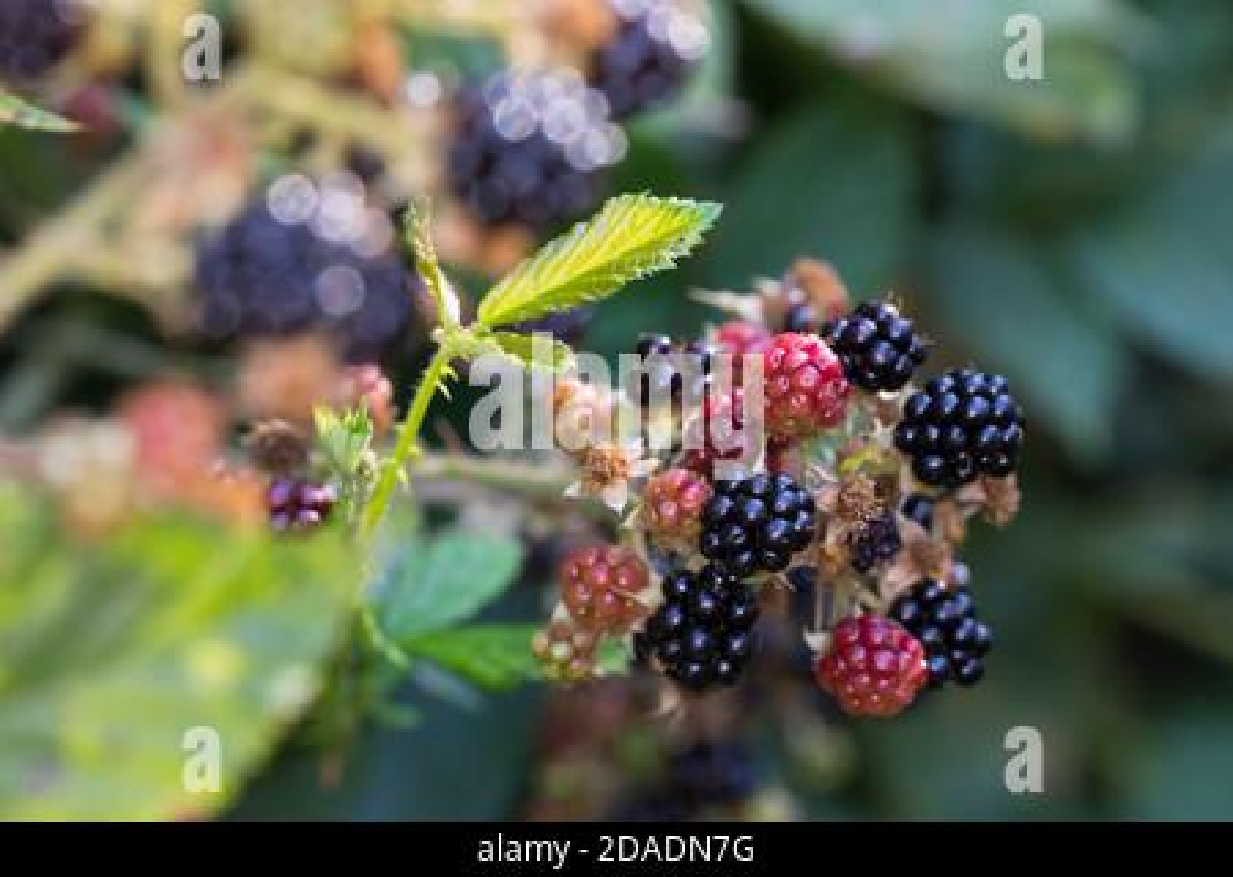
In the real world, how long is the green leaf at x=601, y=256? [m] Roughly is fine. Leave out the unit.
0.03

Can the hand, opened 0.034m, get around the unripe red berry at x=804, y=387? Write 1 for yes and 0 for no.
1

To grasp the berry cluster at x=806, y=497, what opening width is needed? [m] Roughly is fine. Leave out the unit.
0.07

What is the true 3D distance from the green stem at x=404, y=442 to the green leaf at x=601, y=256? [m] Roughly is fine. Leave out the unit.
0.04

